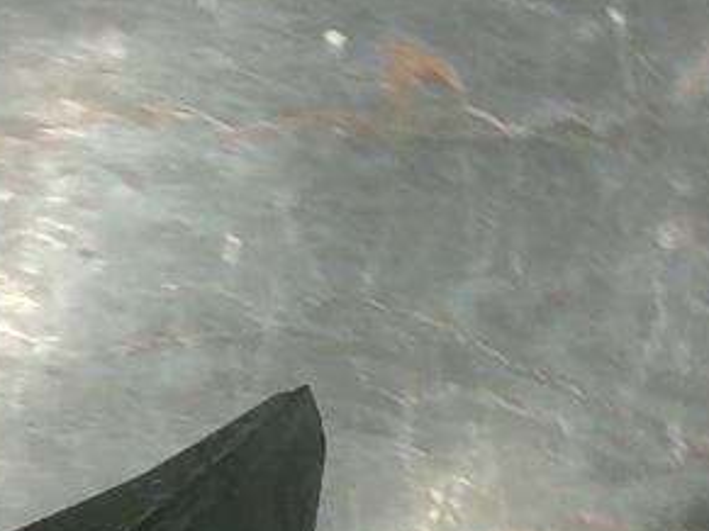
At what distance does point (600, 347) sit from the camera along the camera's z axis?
0.282m

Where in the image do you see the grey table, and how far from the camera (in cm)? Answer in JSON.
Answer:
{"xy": [310, 71], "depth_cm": 28.4}

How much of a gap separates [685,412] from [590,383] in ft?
0.092

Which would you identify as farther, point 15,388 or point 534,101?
point 15,388

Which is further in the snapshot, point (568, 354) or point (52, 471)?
point (52, 471)

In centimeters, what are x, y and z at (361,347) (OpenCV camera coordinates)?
(0.3, 2.2, 29.3)

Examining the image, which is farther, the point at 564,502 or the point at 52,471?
the point at 52,471

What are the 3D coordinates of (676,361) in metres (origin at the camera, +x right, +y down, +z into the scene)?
(0.088, 0.026, 0.278)

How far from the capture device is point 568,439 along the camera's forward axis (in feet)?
0.941

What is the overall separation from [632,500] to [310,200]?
121mm

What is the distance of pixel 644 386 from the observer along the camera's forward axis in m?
0.281

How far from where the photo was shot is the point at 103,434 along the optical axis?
30.9 centimetres

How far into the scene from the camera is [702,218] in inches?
10.69

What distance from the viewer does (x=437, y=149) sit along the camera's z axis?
0.281m

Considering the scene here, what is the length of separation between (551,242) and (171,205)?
100 mm

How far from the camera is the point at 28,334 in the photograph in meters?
0.308

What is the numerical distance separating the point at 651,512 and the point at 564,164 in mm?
101

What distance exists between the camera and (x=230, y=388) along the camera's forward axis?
0.987 ft
